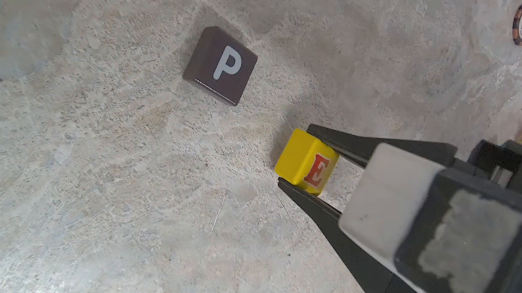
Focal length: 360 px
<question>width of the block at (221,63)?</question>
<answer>32 mm</answer>
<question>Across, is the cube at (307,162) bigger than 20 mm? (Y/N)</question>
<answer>Y</answer>
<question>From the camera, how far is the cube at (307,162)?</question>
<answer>203 mm</answer>
